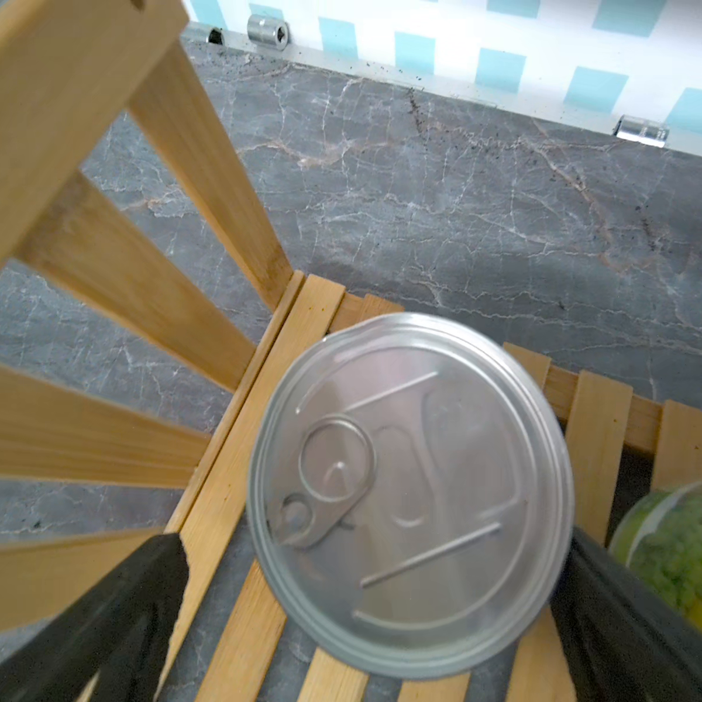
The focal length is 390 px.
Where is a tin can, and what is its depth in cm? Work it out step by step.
Position in the image: (409, 478)
Edges: (255, 548), (565, 445)
Apparent size = √((565 − 255)² + (548 − 445)²) = 327 px
Real size ≈ 7.6 cm
Depth = focal length × real size ÷ apparent size = 390 × 7.6 ÷ 327 = 9.1 cm
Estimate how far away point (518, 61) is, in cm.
25.5
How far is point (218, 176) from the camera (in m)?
0.121
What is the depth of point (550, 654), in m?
0.129
